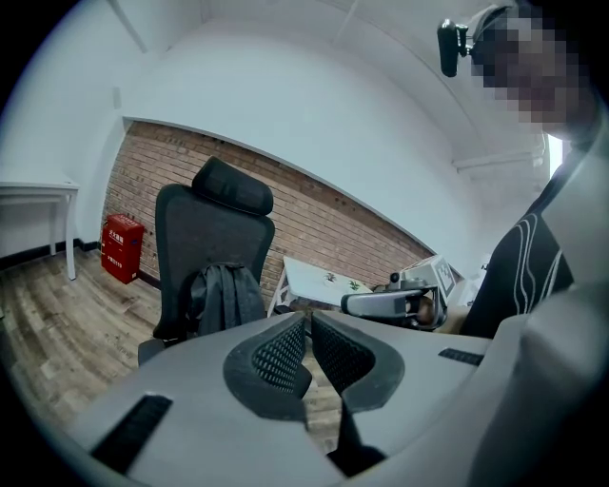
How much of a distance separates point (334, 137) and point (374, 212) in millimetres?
730

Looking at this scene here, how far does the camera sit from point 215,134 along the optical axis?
80.3 centimetres

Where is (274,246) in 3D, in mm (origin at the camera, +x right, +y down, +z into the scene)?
(-249, 38, 1159)

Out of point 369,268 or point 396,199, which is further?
point 369,268

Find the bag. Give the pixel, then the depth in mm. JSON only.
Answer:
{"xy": [225, 297], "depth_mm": 394}

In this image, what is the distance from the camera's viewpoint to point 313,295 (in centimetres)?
65.9

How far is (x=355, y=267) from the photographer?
137.8 cm

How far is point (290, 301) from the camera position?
28.24 inches

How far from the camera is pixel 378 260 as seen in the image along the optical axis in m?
1.44

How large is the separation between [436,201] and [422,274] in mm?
1900

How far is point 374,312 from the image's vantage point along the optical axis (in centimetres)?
15.7

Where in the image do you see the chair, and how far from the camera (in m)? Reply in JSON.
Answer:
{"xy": [189, 238], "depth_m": 0.418}

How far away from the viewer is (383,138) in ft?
3.48

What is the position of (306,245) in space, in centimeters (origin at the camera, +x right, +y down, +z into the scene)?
(1.7, 3.1, 122.3)

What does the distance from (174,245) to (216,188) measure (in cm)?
24.7

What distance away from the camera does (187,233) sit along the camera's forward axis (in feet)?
1.35

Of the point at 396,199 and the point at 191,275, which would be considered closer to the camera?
the point at 191,275

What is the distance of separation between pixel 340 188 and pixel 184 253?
1068 millimetres

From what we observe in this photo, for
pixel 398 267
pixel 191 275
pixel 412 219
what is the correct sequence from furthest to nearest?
pixel 398 267 > pixel 412 219 > pixel 191 275
